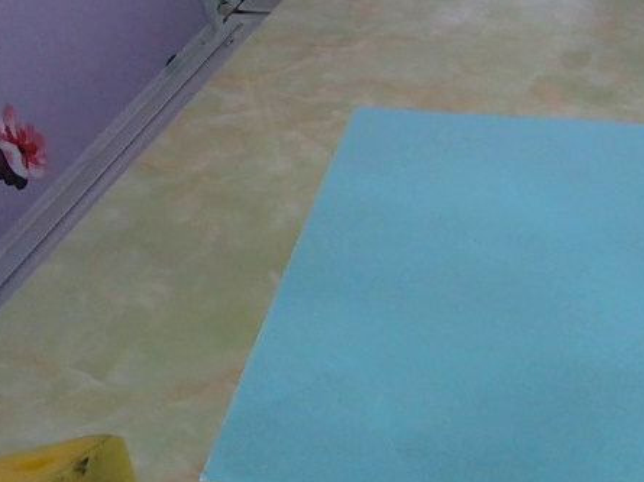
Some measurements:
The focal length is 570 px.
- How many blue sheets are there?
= Just one.
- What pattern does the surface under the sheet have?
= It has a marbled pattern in pale green, cream and peach tones.
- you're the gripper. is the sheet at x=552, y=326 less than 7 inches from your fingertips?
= Yes
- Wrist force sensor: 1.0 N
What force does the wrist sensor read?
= The wrist force sensor reads 1.0 N.
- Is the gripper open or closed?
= I can't tell, because the photo doesn't show enough of the gripper.
